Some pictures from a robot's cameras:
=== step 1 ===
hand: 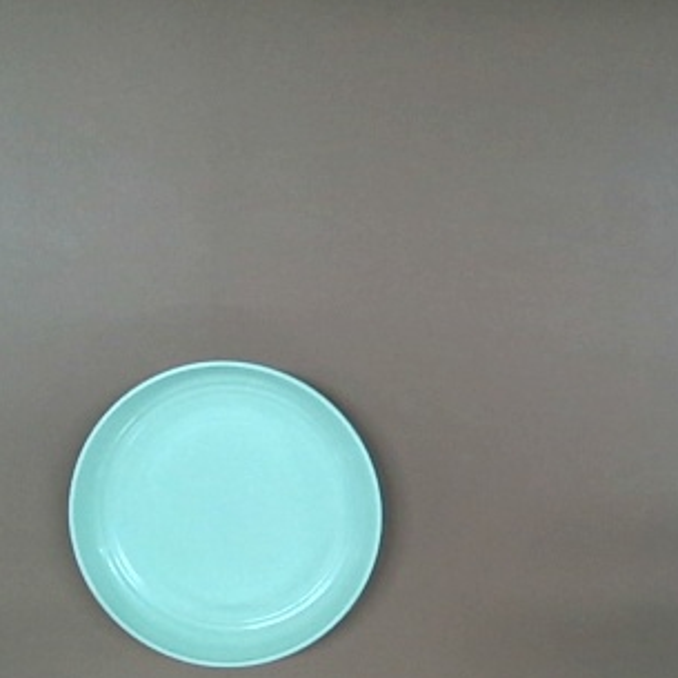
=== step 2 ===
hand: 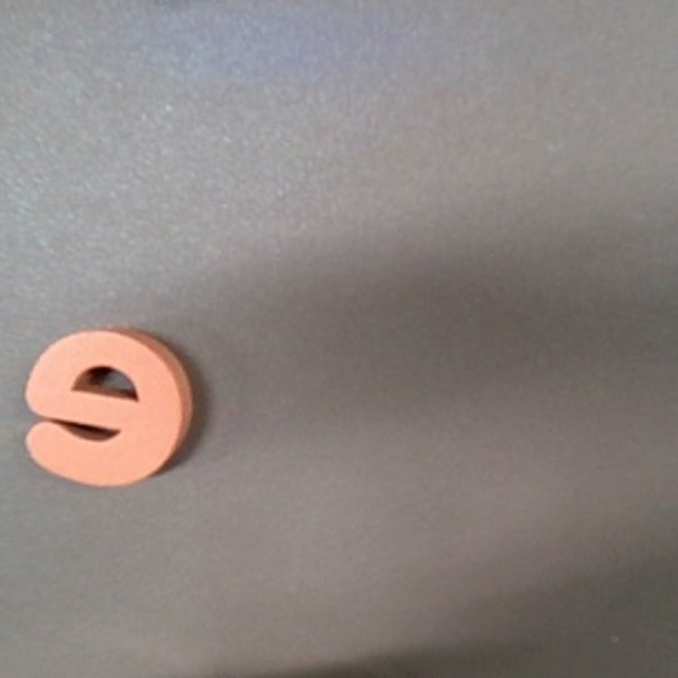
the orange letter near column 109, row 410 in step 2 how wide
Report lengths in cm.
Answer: 2.6 centimeters.
